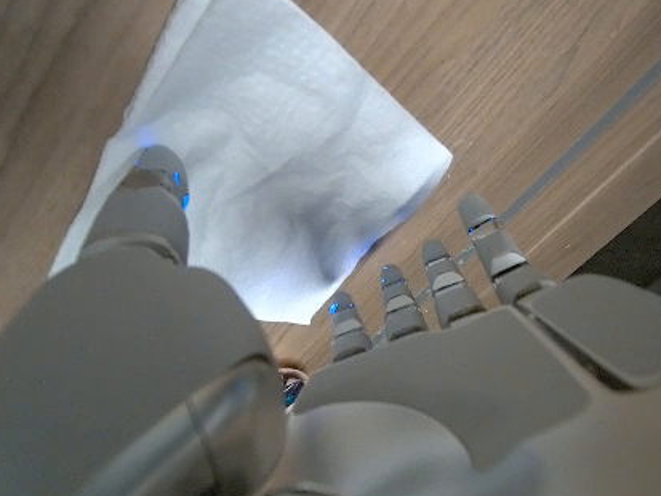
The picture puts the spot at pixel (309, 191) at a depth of 0.176 m.
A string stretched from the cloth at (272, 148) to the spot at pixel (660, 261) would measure 0.488 m.
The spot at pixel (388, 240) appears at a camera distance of 0.236 m.
